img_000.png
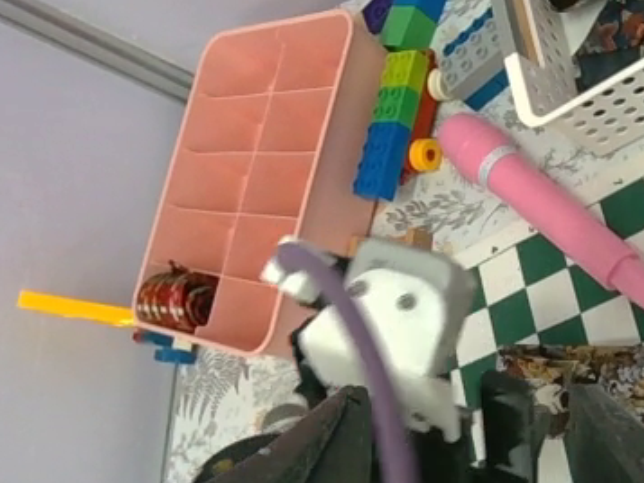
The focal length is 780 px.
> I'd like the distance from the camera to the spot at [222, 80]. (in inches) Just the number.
32.6
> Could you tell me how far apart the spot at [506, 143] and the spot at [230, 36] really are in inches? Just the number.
13.5
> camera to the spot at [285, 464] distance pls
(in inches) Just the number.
4.1
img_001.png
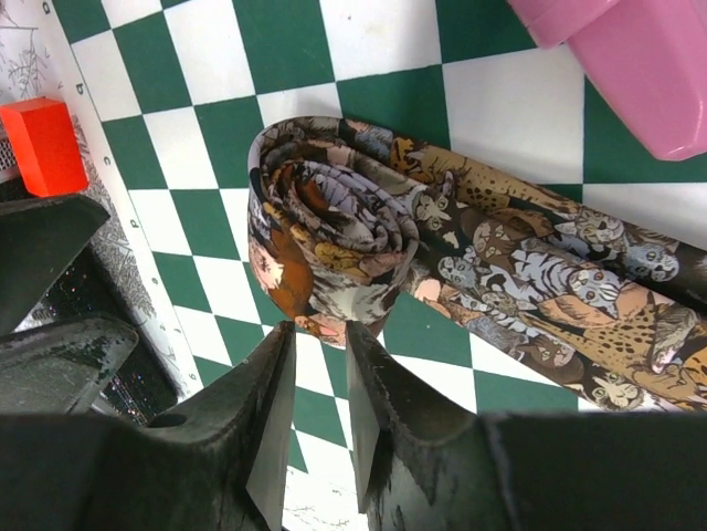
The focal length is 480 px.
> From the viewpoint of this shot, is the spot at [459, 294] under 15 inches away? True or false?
true
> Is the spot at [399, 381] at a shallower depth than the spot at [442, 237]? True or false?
true
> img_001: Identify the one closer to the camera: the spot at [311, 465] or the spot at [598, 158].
spot at [598, 158]
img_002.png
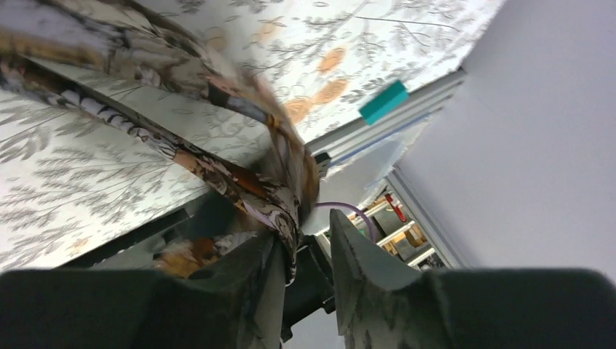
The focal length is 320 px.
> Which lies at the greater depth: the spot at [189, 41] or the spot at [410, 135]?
spot at [410, 135]
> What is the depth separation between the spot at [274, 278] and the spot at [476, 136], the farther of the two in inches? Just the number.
13.5
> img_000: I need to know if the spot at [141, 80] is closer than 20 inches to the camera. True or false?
false
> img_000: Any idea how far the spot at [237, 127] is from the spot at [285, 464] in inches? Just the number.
28.3
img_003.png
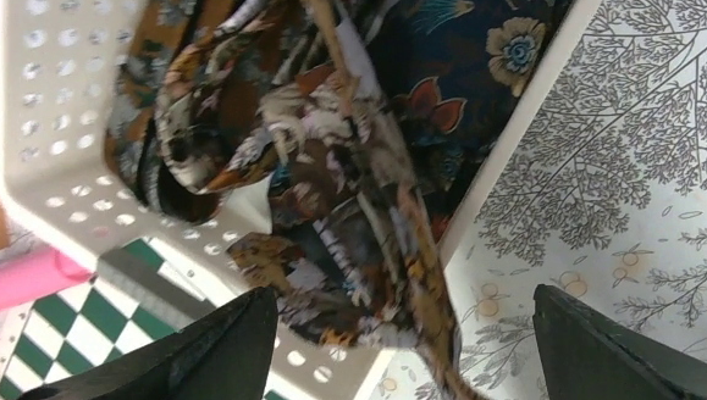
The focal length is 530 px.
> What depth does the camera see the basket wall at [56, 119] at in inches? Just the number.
11.1
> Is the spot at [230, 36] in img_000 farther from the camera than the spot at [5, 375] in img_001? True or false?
true
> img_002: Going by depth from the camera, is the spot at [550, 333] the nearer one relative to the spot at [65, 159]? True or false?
true
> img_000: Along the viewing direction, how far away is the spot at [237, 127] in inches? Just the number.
31.7
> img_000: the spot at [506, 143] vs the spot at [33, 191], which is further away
spot at [33, 191]
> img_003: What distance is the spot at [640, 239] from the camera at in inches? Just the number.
9.1
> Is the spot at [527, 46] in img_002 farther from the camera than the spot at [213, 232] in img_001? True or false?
true
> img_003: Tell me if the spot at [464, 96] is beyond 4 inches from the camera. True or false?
true
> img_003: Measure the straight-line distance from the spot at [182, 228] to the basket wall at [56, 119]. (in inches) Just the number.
3.2
